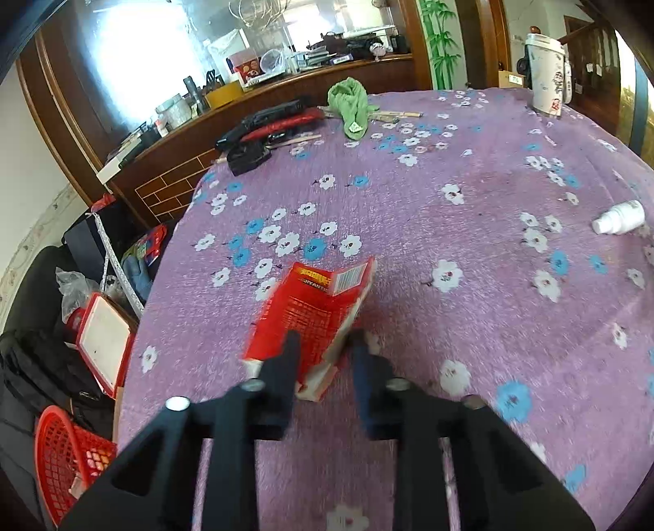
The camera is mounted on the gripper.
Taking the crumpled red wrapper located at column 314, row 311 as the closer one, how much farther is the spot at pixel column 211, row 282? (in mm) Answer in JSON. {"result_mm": 64}
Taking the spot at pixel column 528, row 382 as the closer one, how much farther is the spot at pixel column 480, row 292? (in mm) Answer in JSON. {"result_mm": 44}
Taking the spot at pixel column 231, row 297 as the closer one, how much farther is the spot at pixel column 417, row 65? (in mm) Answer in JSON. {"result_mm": 297}
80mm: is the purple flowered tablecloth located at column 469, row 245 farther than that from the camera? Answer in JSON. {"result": true}
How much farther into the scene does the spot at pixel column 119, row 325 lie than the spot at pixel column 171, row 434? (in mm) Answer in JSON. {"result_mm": 454}
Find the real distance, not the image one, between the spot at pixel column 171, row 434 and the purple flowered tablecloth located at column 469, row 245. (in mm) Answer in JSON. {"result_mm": 202}
